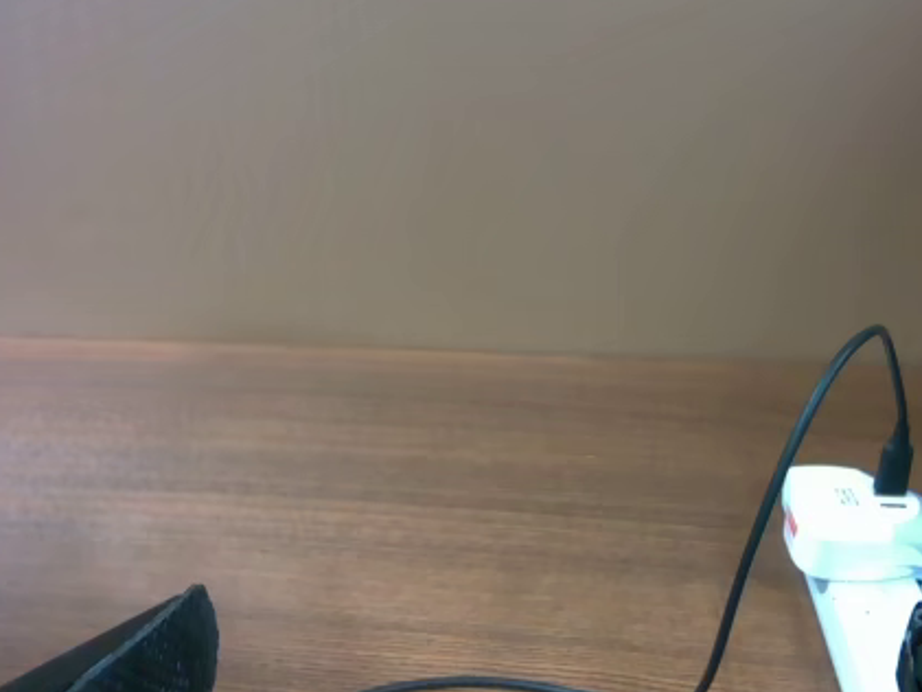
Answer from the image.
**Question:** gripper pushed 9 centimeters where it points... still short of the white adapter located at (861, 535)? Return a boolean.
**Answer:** true

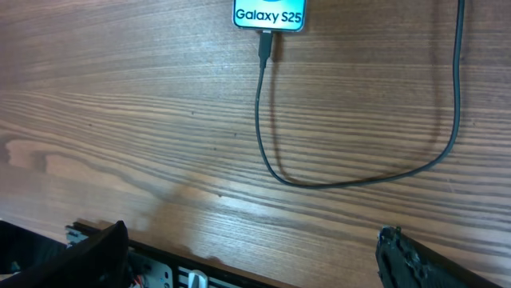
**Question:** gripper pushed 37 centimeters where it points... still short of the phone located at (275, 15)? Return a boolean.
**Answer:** false

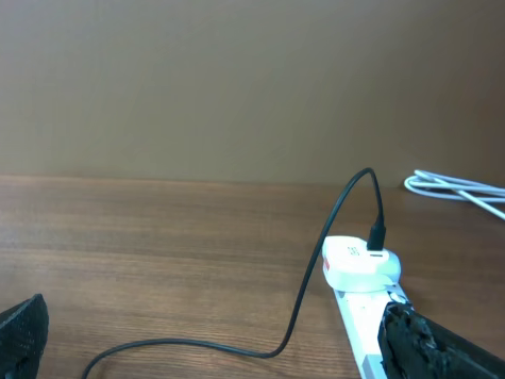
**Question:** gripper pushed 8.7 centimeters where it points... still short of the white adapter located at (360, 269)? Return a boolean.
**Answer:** true

